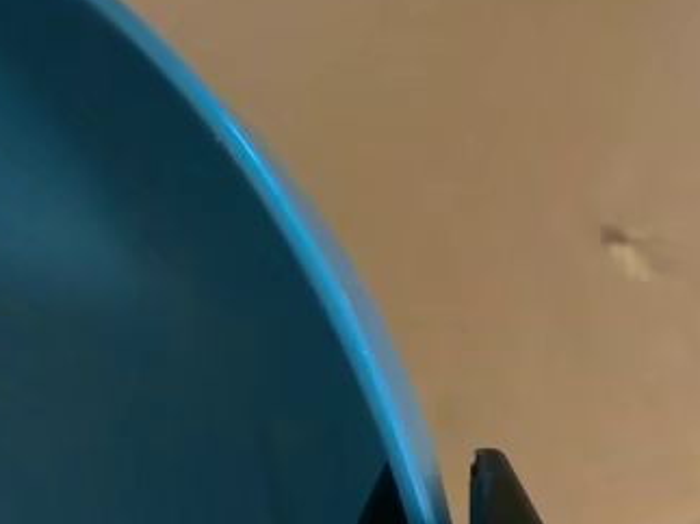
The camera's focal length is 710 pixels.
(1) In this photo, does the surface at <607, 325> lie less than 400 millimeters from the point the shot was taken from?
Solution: Yep
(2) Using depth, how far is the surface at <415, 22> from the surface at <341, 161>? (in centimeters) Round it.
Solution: The distance is about 7 centimeters.
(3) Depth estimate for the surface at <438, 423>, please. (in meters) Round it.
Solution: Close to 0.31 meters.
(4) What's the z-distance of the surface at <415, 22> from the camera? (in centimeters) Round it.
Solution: Around 29 centimeters.
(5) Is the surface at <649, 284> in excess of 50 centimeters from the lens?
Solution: Nope
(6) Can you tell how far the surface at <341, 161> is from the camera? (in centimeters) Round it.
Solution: I'd estimate 32 centimeters.
